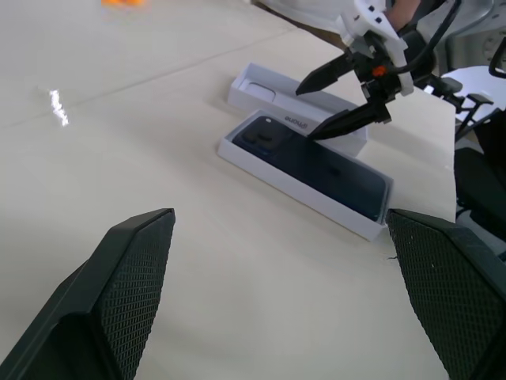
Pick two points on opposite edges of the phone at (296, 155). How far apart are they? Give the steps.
Physical size ~ 15.0 cm
Edges: (246, 128), (385, 202)
Apparent size = sqrt((385 - 246)**2 + (202 - 128)**2) = 157 px
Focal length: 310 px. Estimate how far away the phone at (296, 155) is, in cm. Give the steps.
Depth = focal length * physical size / apparent size = 310 * 15.0 / 157 = 29.6 cm
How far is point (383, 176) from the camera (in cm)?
31.9
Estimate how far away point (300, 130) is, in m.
0.336
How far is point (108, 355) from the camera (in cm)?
6.1
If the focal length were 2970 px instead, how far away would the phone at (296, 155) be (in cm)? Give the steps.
Depth = focal length * physical size / apparent size = 2970 * 15.0 / 157 = 283.8 cm
